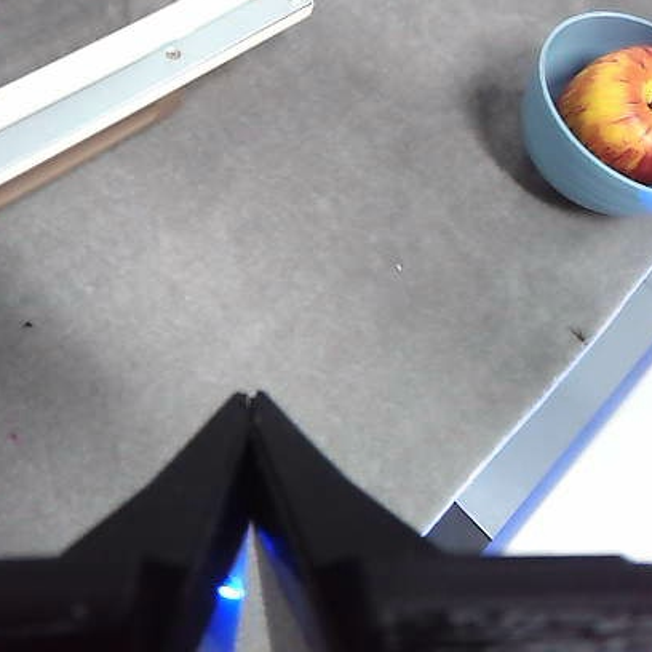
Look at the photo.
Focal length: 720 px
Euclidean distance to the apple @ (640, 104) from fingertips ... 14in
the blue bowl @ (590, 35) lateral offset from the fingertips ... right by 8in
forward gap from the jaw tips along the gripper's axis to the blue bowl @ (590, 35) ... 13in
